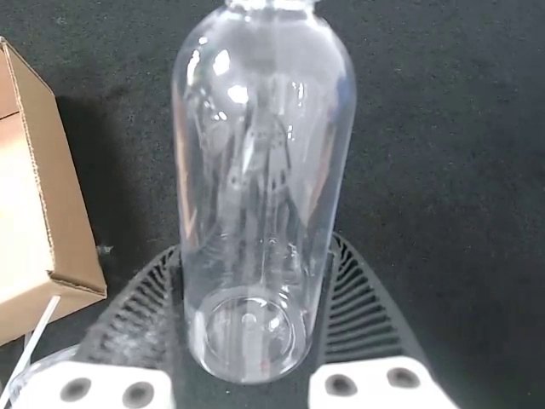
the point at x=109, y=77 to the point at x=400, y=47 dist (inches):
8.1
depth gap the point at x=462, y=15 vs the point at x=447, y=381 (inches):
3.1
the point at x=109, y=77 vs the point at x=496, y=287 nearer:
point at x=496, y=287
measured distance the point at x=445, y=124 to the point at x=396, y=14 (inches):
3.7
